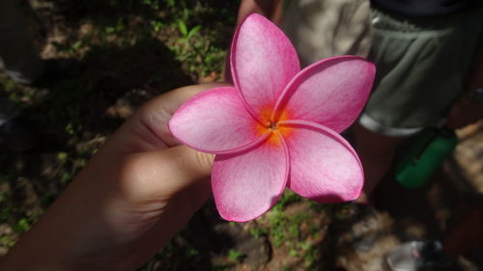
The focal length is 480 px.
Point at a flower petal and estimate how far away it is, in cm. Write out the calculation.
Position in the image: (262, 62)
Edge pixels: (258, 14), (266, 120)
Span in the image = √((266 − 258)² + (120 − 14)²) = 106 px
Physical span ≈ 4.1 cm
Distance from the camera = focal length × physical span ÷ span in the image = 480 × 4.1 ÷ 106 = 18.6 cm
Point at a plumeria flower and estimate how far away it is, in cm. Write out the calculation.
Position in the image: (277, 123)
Edge pixels: (215, 203), (341, 56)
Span in the image = √((341 − 215)² + (203 − 56)²) = 194 px
Physical span ≈ 7.5 cm
Distance from the camera = focal length × physical span ÷ span in the image = 480 × 7.5 ÷ 194 = 18.6 cm
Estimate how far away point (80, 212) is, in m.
0.218
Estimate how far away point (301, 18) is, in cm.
25.1
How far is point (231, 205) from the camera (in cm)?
18.1
